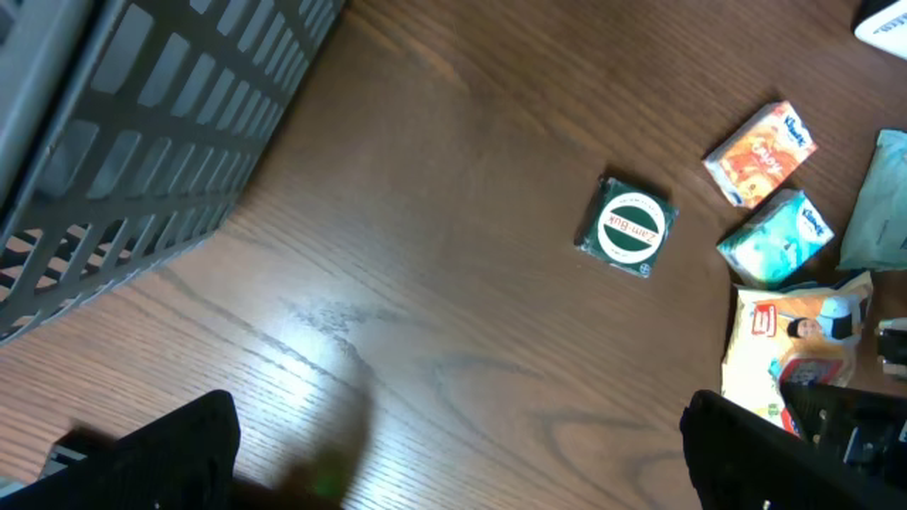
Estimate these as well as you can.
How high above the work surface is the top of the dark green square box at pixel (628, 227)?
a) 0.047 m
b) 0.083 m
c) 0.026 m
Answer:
c) 0.026 m
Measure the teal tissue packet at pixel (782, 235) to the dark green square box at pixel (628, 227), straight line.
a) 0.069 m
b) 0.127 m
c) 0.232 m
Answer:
b) 0.127 m
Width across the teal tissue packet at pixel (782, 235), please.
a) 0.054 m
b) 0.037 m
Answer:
a) 0.054 m
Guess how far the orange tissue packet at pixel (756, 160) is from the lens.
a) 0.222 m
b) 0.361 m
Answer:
b) 0.361 m
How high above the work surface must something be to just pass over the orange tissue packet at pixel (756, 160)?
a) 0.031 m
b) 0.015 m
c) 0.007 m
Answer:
a) 0.031 m
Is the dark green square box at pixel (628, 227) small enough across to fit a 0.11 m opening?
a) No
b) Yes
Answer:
b) Yes
